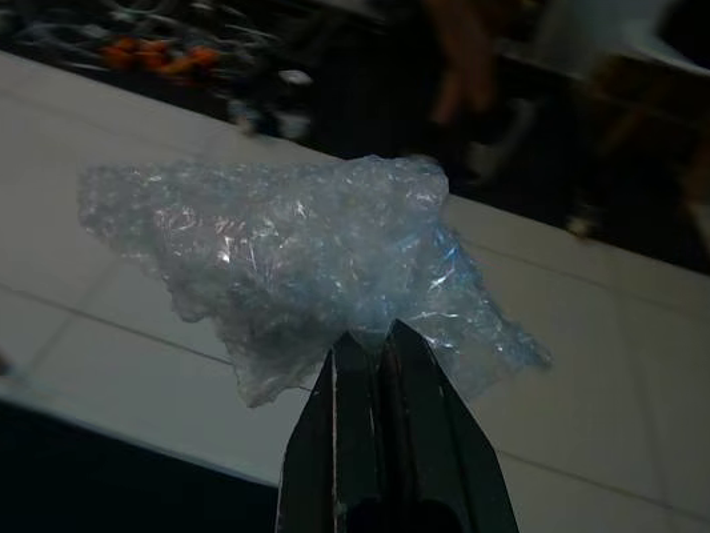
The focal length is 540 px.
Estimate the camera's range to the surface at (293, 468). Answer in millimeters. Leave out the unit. 75
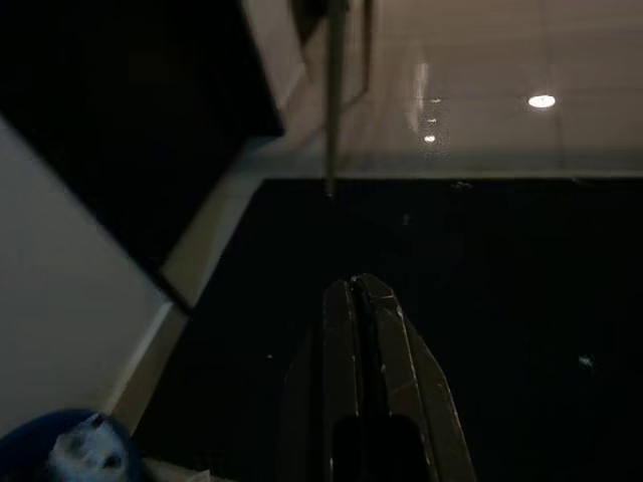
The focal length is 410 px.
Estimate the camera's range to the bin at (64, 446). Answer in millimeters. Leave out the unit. 652
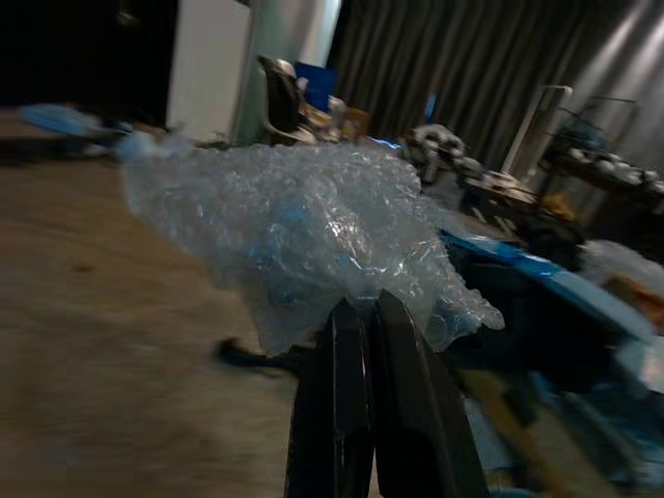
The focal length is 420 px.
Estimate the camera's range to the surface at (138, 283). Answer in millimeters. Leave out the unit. 329
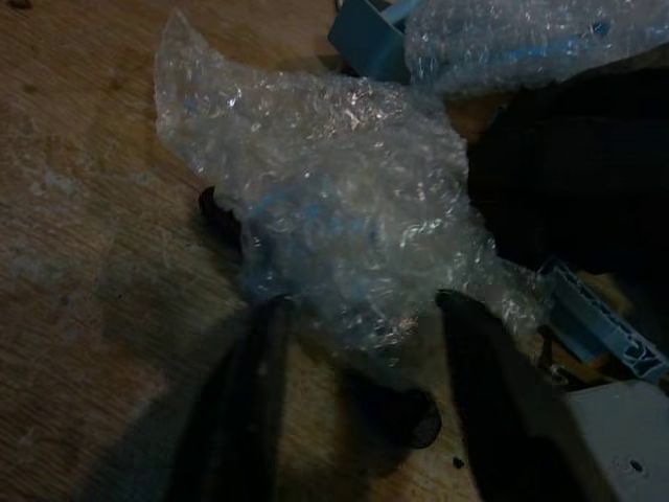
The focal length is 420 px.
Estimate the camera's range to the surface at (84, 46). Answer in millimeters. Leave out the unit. 162
